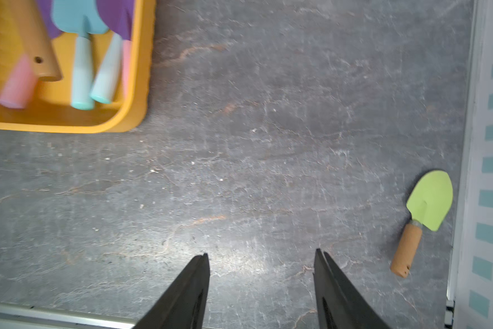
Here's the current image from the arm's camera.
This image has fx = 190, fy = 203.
which way to nudge the arm for the storage box at (139,96), left or right
Reply in plain English.
Easy: left.
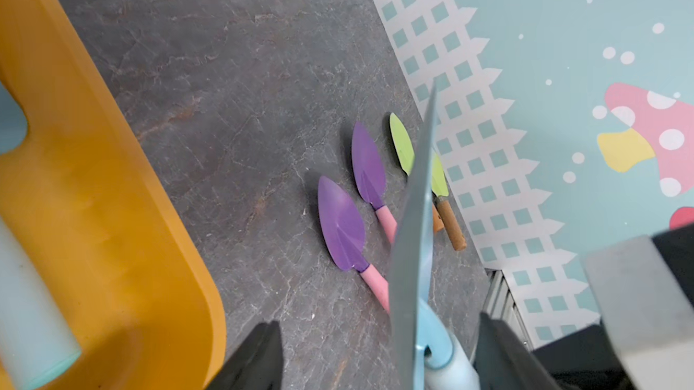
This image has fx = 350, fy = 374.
which way to nudge the arm for the storage box at (85,168), left or right
Reply in plain English.
Easy: left.
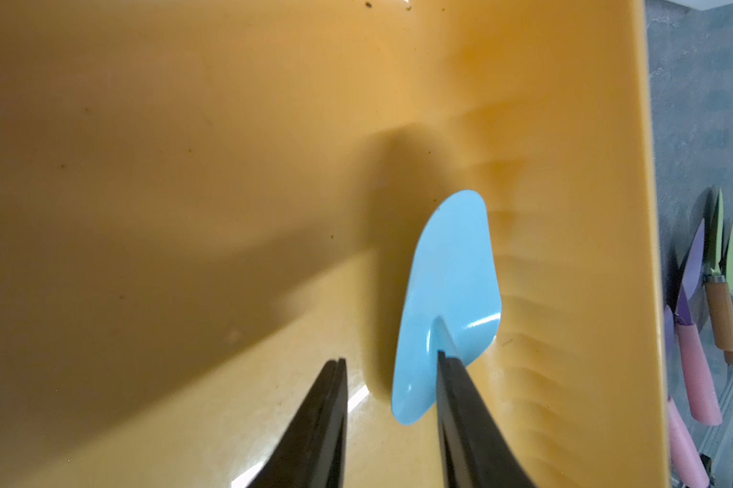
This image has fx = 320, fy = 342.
which way to nudge the arm for the light-blue toy shovel at (453,279), left or right
Reply in plain English.
Easy: right.
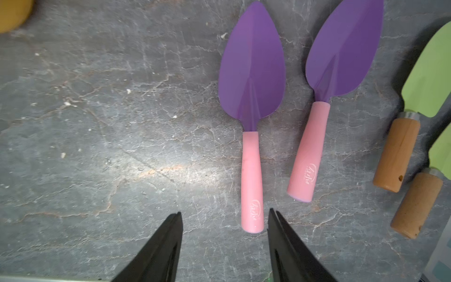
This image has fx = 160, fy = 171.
which way to nudge the arm for the pink handle, left or right
Reply in plain English.
Easy: right.
